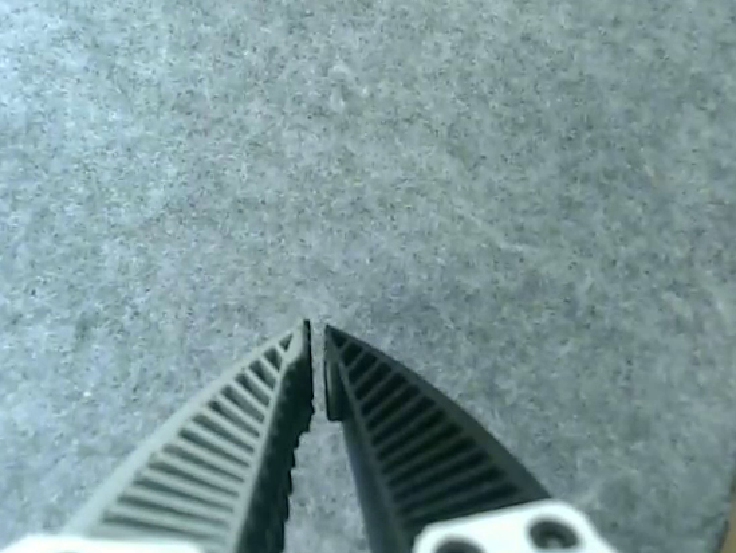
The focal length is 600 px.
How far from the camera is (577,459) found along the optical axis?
179 millimetres

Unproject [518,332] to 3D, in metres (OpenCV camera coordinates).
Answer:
(0.047, 0.017, 0.187)

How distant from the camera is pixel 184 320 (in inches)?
7.23

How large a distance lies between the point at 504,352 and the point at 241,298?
3.23 inches

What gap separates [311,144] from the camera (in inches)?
7.49

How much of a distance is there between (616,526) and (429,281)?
0.092 metres

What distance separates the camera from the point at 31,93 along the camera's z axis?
18.8 cm

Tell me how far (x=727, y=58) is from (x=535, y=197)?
0.084 meters

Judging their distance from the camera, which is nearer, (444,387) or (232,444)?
(232,444)

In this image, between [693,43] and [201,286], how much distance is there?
0.595 feet

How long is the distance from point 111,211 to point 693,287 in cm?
18.5

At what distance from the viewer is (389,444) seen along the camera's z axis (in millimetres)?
97

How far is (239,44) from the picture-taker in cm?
19.4

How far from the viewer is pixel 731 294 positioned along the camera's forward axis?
193 millimetres

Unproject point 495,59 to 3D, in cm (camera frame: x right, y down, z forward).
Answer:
(4.2, -7.1, 19.8)

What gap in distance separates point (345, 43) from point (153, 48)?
0.061 meters

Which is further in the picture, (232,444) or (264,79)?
(264,79)

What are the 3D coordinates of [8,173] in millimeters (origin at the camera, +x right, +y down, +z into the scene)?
(-109, -31, 186)

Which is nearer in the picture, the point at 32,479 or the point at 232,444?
the point at 232,444

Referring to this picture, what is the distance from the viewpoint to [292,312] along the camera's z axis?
18.5 centimetres

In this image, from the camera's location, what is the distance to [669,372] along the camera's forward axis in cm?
18.9
